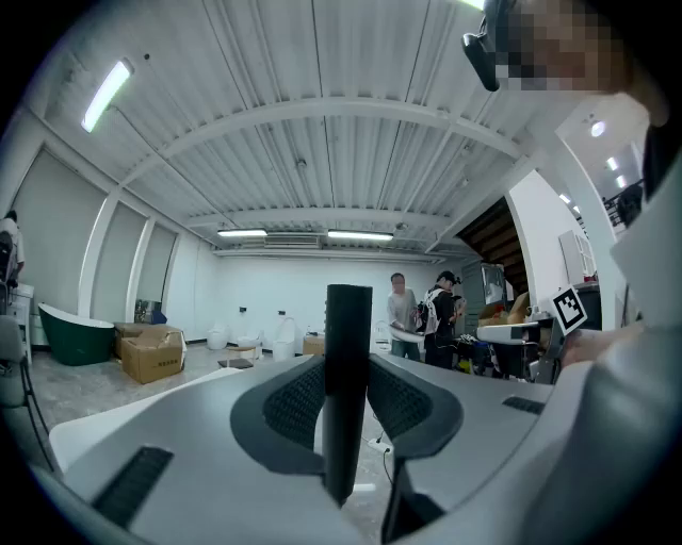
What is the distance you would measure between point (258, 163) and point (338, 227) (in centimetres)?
197.9

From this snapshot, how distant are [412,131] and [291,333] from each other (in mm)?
4297

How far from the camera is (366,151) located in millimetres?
1626

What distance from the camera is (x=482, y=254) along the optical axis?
288.4 centimetres

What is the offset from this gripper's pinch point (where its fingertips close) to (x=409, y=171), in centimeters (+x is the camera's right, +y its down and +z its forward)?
(82.5, -144.6, 175.4)

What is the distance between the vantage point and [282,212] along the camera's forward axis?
270.0cm

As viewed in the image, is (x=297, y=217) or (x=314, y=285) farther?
(x=314, y=285)

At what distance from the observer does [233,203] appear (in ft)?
8.134

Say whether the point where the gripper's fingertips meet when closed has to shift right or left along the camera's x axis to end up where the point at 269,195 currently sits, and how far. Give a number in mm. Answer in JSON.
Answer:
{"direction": "left", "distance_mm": 1310}

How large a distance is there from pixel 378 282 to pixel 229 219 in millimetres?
3689

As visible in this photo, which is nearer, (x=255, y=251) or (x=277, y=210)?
(x=277, y=210)

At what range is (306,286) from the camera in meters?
4.131

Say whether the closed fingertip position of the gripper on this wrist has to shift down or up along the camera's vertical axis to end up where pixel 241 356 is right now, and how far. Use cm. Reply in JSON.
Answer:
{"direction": "down", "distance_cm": 106.9}

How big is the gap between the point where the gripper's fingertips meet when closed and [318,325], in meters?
4.045

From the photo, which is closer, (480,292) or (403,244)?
(480,292)

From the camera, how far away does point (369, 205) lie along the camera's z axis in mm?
2641

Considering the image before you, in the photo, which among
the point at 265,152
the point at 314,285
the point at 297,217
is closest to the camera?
the point at 265,152

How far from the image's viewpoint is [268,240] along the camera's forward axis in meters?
3.517

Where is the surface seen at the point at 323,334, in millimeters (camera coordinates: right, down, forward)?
(-560, 1386, 3612)

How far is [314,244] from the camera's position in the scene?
359.5cm

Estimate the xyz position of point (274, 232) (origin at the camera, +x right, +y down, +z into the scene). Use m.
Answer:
(-1.553, -0.918, 3.197)

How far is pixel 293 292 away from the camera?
4.085 metres

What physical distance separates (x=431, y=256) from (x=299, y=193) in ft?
10.953

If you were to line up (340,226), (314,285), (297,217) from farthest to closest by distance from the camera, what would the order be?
(314,285) → (340,226) → (297,217)

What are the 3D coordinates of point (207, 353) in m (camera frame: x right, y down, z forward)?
(-3.126, 1.754, 2.714)

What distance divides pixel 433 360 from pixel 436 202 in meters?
2.422

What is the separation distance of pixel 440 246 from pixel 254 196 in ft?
13.932
